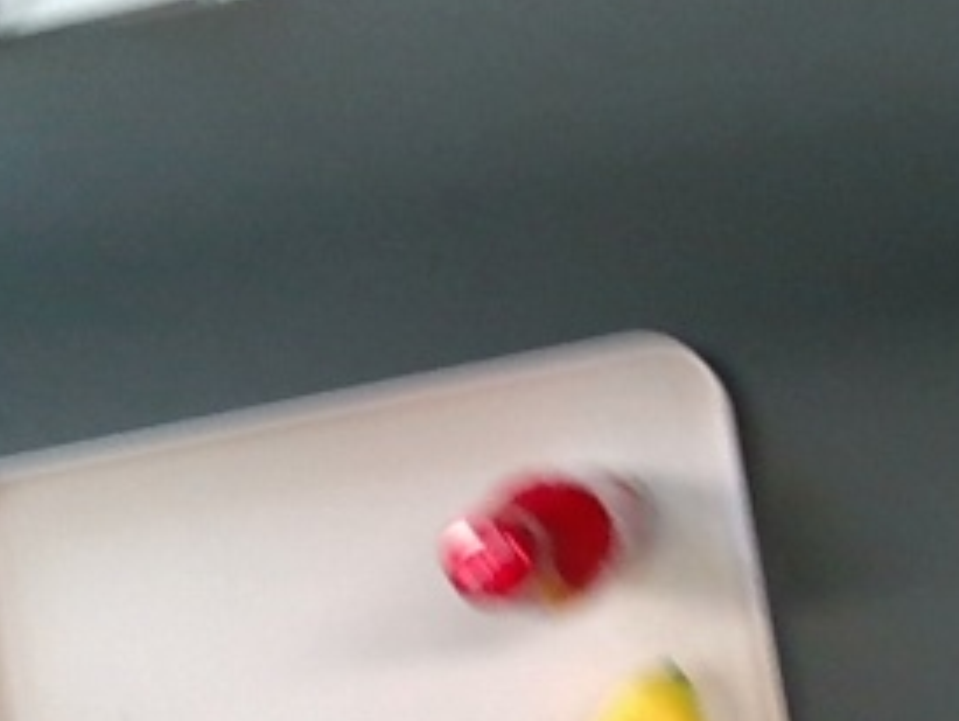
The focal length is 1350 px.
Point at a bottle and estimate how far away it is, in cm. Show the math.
Location: (547, 537)
Endpoints: (542, 474), (542, 603)
Size in the image = 603 - 474 = 129 px
Actual size: about 5.0 cm
Distance from the camera = focal length * actual size / size in the image = 1350 * 5.0 / 129 = 52.3 cm
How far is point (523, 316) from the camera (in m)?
0.595
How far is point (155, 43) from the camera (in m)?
0.624
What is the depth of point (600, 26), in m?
0.591
